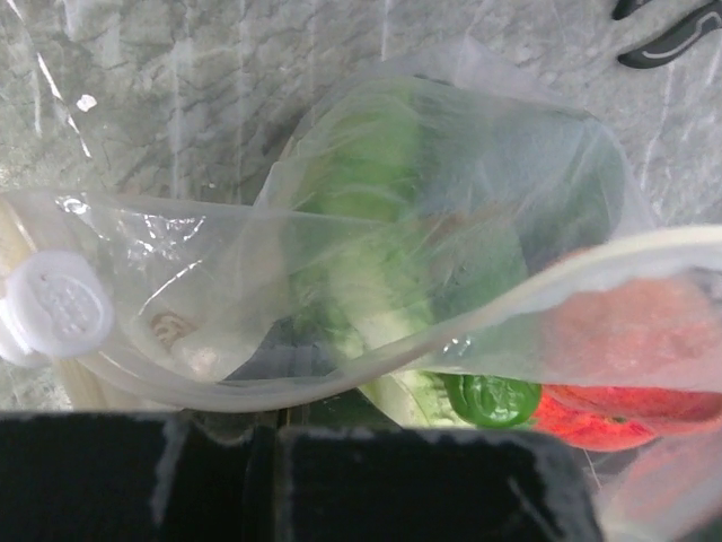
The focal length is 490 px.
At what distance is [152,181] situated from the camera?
20.7cm

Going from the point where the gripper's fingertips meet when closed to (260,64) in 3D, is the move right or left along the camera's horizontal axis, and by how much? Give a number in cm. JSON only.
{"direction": "left", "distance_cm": 2.8}

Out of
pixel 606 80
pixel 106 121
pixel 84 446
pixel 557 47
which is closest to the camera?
pixel 84 446

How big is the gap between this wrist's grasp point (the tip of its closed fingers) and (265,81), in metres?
0.132

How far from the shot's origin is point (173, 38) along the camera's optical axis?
0.200m

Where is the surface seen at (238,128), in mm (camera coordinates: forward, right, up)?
(220, -57, 66)

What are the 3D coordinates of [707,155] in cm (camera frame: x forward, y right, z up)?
(39.4, 26.5, 8.9)

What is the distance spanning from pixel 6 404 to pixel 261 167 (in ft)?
0.504

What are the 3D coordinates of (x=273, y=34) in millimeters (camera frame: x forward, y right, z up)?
(220, -40, 108)

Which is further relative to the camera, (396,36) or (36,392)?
(396,36)

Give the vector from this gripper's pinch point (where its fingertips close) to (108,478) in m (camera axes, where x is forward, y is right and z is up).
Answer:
(-0.118, 0.002, 0.005)

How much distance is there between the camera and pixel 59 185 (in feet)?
0.623

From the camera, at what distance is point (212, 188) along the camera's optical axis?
220 millimetres

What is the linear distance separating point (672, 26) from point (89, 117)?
369 mm

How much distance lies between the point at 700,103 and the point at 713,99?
0.053 ft

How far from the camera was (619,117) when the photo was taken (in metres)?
0.339

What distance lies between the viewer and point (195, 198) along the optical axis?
218mm

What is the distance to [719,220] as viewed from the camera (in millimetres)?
421

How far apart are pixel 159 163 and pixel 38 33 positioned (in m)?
0.065

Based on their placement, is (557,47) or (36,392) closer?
(36,392)

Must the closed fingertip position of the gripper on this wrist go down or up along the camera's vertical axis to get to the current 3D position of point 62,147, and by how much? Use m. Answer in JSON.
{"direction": "up", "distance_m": 0.069}

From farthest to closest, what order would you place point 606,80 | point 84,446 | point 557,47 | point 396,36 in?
1. point 606,80
2. point 557,47
3. point 396,36
4. point 84,446

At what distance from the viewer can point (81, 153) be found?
0.629 feet

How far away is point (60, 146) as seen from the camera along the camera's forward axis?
187mm

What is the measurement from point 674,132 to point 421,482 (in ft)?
1.374

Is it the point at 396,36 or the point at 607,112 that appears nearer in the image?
the point at 396,36

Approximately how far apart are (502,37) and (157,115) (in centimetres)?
19.5
